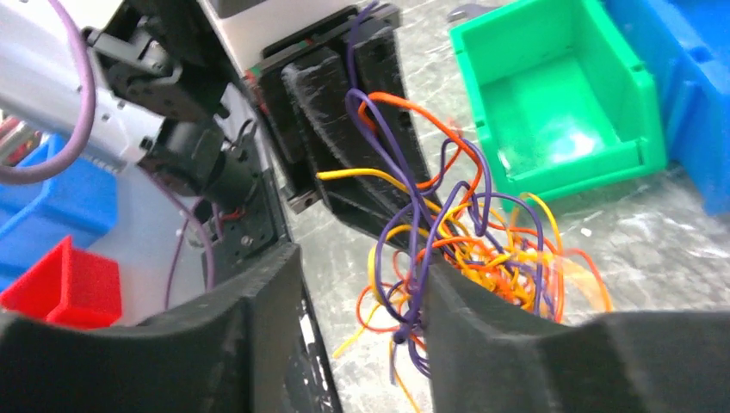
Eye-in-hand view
> If a curtain were drawn across the photo starting from the left edge, would the green bin seen at <561, 89> be hidden before the centre is?
[a] yes [b] no
b
> Which half of the picture would contain the part of the blue plastic bin seen at <675, 30>, left or right, after a flip that keeps the top and bottom edges where they are?
[a] left [b] right
a
> Sweeping sideways from the photo's centre, which direction gets you to the blue plastic bin seen at <675, 30> before you hit the edge, left or right?
[a] left [b] right
b
